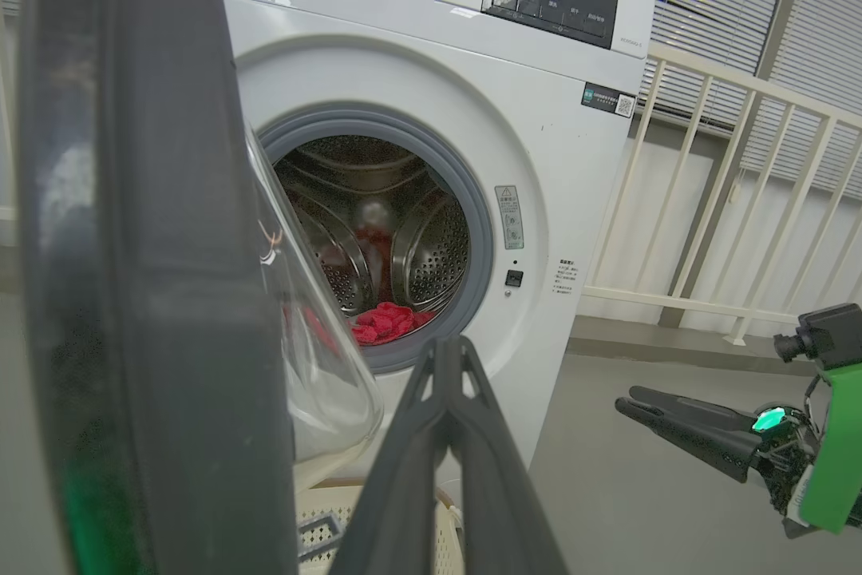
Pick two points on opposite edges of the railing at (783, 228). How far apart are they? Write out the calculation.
Real size ≈ 91.9 cm
Edge pixels: (754, 321), (824, 103)
Size in the image = √((824 - 754)² + (321 - 103)²) = 229 px
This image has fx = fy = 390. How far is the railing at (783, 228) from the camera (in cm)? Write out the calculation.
Distance from the camera = focal length × real size / size in the image = 390 × 91.9 / 229 = 156.5 cm
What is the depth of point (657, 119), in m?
1.41
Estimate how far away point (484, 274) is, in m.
0.50
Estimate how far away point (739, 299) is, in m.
1.60
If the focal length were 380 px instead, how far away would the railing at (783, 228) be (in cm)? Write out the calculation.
Distance from the camera = focal length × real size / size in the image = 380 × 91.9 / 229 = 152.5 cm
